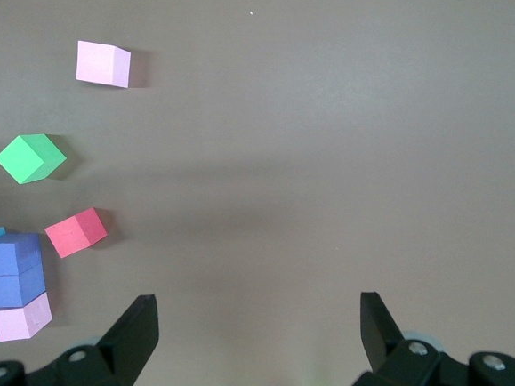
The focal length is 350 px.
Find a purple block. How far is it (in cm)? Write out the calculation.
Pixel: (103, 63)
Edge pixels: (100, 82), (106, 45)
Size in the image = sqrt((106 - 100)^2 + (82 - 45)^2) = 37 px
Real size ≈ 6.1 cm
Depth = focal length * real size / size in the image = 350 * 6.1 / 37 = 57.7 cm
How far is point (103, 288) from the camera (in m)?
0.68
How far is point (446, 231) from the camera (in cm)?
64.7
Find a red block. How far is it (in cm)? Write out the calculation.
Pixel: (81, 230)
Edge pixels: (70, 218), (83, 248)
Size in the image = sqrt((83 - 70)^2 + (248 - 218)^2) = 33 px
Real size ≈ 5.8 cm
Depth = focal length * real size / size in the image = 350 * 5.8 / 33 = 61.5 cm
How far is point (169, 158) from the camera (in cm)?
63.5
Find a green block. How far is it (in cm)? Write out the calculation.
Pixel: (29, 158)
Edge pixels: (13, 139), (47, 176)
Size in the image = sqrt((47 - 13)^2 + (176 - 139)^2) = 50 px
Real size ≈ 8.3 cm
Depth = focal length * real size / size in the image = 350 * 8.3 / 50 = 58.1 cm
